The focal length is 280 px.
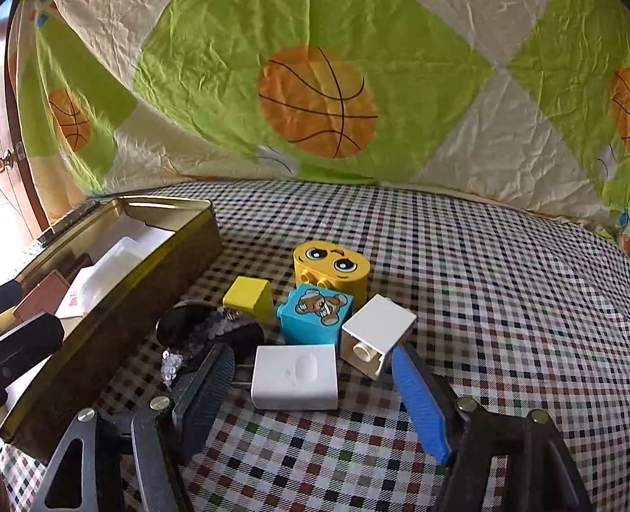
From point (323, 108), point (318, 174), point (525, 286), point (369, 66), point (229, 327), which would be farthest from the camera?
point (318, 174)

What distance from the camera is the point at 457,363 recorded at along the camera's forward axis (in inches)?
6.29

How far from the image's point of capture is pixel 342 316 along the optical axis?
0.161 m

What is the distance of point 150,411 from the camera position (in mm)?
61

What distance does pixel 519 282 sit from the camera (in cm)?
22.3

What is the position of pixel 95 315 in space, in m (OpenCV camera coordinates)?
(-0.146, 0.036, 0.136)

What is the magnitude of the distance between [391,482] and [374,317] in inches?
3.84

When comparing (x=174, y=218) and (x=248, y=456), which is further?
(x=174, y=218)

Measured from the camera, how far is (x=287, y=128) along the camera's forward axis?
1.113 feet

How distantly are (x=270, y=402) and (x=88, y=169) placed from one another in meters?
0.575

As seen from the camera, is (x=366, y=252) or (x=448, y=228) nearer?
(x=366, y=252)

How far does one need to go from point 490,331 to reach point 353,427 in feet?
0.433

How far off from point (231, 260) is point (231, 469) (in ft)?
0.625

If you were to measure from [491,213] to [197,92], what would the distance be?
45.3cm

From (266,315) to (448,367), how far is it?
13.2 centimetres

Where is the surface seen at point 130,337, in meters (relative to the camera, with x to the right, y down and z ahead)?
(-0.139, 0.059, 0.167)

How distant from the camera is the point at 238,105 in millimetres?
327

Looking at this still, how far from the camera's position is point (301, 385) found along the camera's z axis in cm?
13.4

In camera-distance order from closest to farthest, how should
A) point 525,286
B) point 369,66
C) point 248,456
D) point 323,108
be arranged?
point 248,456 → point 525,286 → point 369,66 → point 323,108

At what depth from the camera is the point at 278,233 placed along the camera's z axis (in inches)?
11.76

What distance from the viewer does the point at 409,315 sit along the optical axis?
15.9 centimetres

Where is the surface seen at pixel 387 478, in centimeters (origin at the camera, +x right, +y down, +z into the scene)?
(3.8, 11.3, 10.4)

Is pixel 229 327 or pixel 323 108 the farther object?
pixel 323 108
